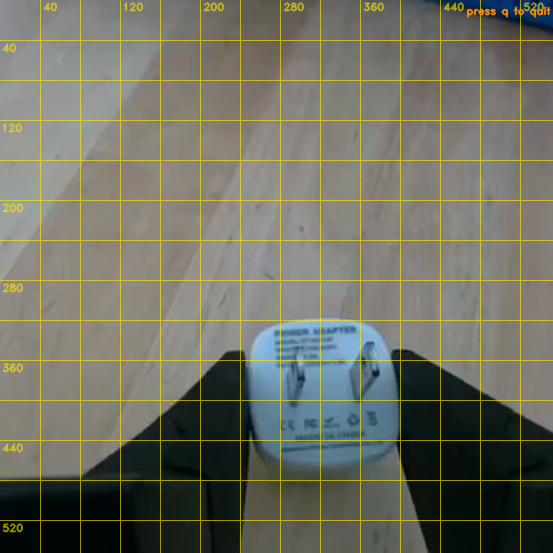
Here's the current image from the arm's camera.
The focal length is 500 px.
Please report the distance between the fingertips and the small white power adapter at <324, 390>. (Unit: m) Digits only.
0.015
